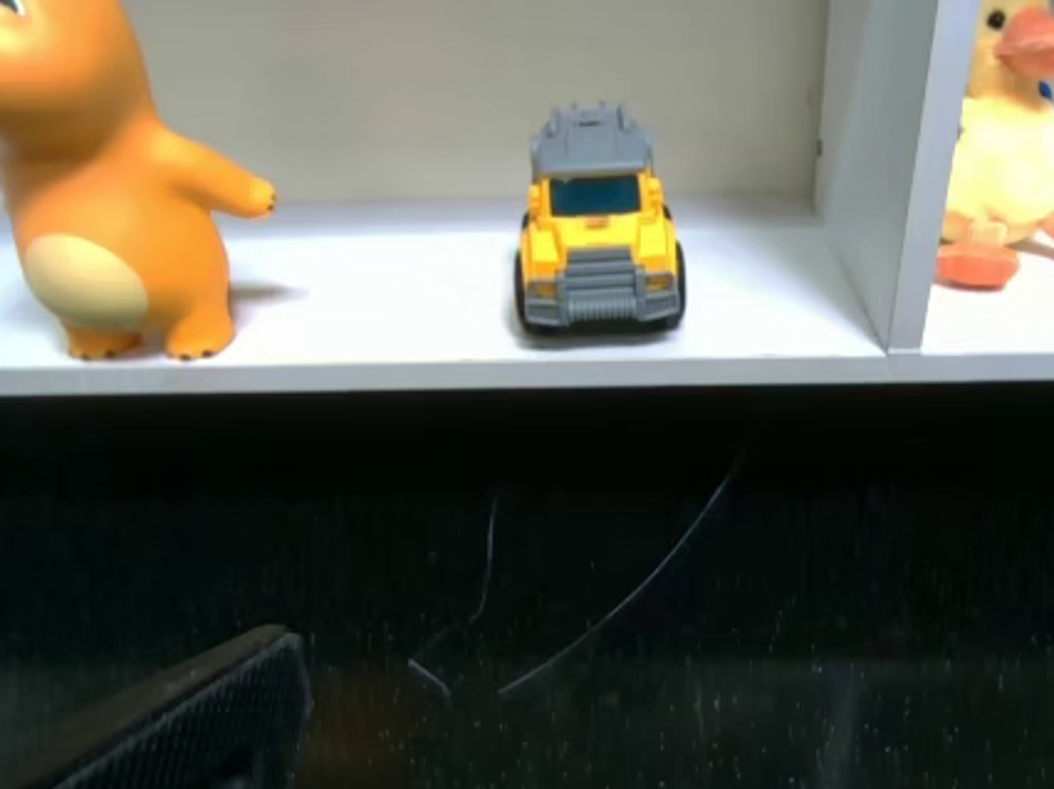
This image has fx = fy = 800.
Input: Measured against the yellow truck, does the yellow plush duck sit left or right in the frame?
Output: right
Input: Is the 100 millimeters opening of the gripper too small for the yellow truck? True or false?
Output: false
